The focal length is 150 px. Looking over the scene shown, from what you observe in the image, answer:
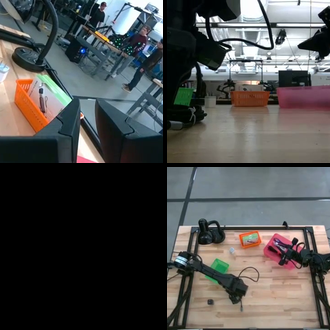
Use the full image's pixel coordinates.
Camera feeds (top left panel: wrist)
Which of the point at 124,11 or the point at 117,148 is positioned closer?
the point at 117,148

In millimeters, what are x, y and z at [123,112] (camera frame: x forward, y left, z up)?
(2796, -776, -566)

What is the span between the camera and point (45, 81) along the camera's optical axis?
344 mm

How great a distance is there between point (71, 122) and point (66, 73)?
274.5 cm

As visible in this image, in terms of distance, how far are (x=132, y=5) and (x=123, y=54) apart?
158.1 cm

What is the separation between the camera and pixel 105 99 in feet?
9.264

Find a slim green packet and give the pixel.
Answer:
[54,92]

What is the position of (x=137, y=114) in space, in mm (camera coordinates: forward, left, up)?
(2989, -1110, -659)

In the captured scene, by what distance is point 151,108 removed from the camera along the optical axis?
9.820 feet

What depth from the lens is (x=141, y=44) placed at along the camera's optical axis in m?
3.536

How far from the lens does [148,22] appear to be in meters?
4.381

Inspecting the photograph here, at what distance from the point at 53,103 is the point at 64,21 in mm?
4230

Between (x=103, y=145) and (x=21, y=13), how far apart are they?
45.7 centimetres

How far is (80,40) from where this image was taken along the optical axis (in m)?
3.444

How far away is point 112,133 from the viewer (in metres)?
0.069

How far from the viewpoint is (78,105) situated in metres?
0.091

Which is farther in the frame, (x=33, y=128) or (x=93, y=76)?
(x=93, y=76)

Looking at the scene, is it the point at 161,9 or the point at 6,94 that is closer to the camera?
the point at 6,94
